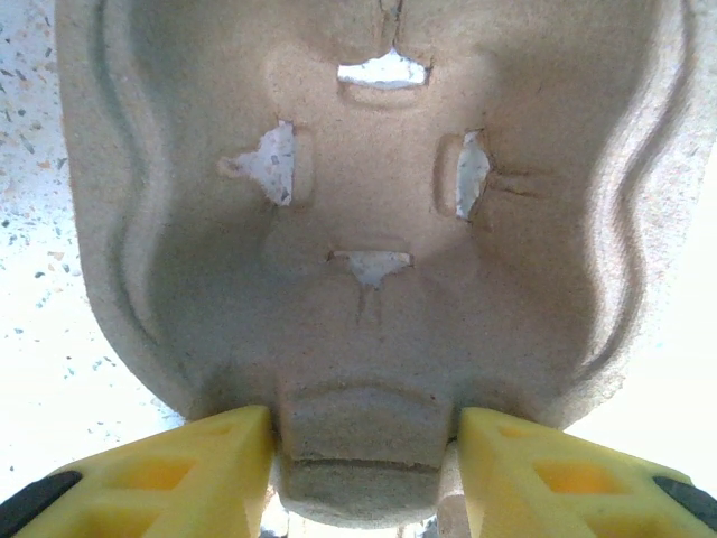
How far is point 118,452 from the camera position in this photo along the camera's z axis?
0.228 ft

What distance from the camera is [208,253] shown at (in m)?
0.094

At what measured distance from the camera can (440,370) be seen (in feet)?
0.277

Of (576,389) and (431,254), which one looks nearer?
(576,389)

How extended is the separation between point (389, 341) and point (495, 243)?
35 mm

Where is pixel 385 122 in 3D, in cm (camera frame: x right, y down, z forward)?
(0.7, -3.6, 10.7)

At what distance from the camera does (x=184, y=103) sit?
83mm

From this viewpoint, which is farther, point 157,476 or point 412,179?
point 412,179

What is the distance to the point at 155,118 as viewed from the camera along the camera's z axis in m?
0.076

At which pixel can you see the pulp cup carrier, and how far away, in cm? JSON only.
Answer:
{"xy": [370, 258], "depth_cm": 11.5}

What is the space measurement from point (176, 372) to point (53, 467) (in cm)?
9.4

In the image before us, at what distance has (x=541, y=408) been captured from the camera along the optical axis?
82mm

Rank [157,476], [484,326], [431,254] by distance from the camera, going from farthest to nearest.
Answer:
1. [431,254]
2. [484,326]
3. [157,476]

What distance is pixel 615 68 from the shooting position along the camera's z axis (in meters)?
0.072

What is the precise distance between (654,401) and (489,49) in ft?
0.360

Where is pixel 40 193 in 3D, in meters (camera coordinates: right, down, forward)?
(-0.085, -0.020, 0.115)

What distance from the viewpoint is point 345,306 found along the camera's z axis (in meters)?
0.099

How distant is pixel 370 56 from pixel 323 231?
43 mm
